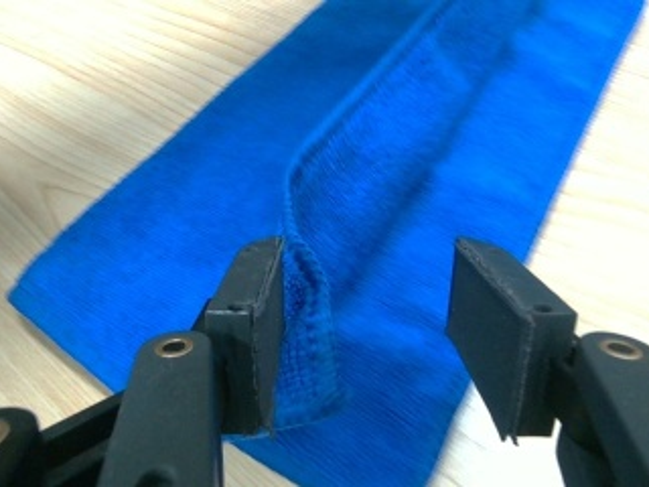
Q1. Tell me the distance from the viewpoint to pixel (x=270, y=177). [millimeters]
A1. Around 179 mm.

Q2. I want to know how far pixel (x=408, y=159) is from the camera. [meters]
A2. Around 0.181 m.

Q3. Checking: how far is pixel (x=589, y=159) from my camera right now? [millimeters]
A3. Around 178 mm.

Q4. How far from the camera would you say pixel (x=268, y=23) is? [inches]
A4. Around 10.0 in.

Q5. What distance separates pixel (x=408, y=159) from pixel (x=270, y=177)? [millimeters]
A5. Around 57 mm.

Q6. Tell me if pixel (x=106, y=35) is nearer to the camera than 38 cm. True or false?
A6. True.

